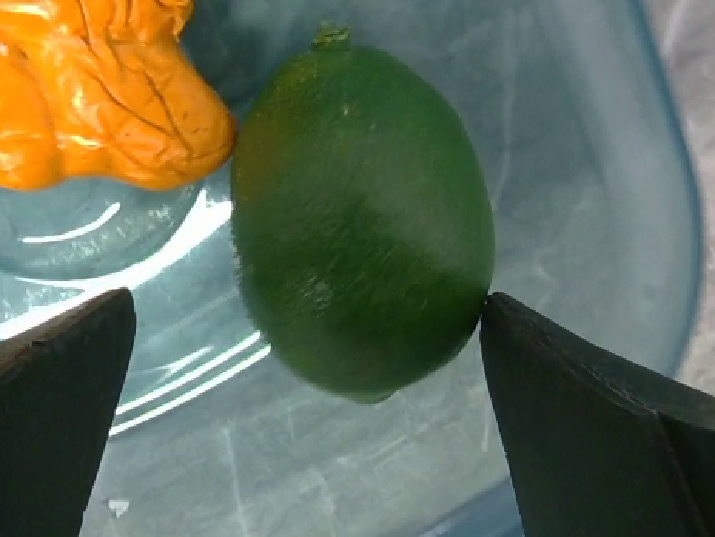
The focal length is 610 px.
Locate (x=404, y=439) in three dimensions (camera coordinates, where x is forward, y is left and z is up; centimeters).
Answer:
(23.9, -1.8, -6.5)

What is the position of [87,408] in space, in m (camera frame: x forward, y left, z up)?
(0.120, 0.054, -0.028)

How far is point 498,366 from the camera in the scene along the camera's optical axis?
0.448 ft

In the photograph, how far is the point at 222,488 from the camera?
24.0 cm

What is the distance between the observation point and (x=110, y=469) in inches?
9.01

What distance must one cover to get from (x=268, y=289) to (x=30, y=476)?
56mm

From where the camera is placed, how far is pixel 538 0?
0.168m

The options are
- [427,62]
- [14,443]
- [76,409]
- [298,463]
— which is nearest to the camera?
[14,443]

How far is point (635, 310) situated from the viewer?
22.4 cm

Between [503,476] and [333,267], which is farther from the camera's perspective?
[503,476]

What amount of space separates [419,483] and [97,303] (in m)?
0.167

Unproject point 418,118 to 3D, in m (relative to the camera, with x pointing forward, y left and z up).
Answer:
(0.131, -0.013, 0.033)

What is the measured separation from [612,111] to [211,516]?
0.210 meters

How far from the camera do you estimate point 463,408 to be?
0.236 meters

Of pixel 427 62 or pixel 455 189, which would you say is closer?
pixel 455 189

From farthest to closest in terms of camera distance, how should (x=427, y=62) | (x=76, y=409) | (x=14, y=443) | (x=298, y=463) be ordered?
1. (x=298, y=463)
2. (x=427, y=62)
3. (x=76, y=409)
4. (x=14, y=443)

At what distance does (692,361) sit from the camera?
0.239 m

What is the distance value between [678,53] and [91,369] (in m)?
0.182

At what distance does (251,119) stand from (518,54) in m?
0.083

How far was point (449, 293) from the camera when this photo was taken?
0.434 feet

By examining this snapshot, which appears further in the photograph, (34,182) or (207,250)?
(207,250)

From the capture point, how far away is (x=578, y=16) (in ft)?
0.562
